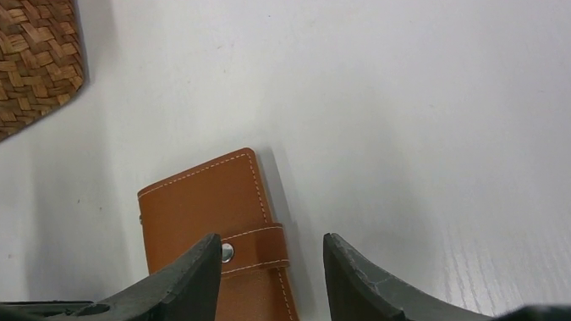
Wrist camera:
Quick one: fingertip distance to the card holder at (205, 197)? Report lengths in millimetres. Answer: approx 57 mm
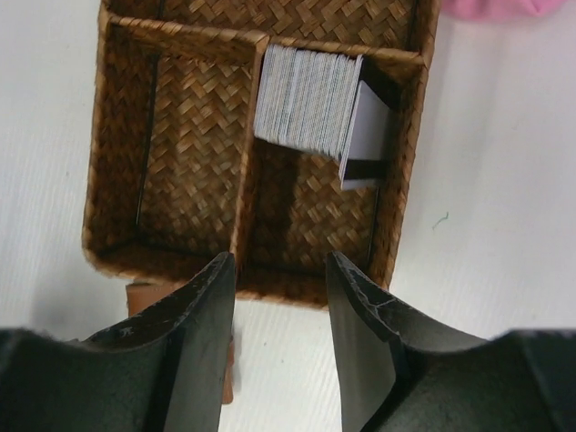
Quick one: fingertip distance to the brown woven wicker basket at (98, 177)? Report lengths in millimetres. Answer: approx 149 mm
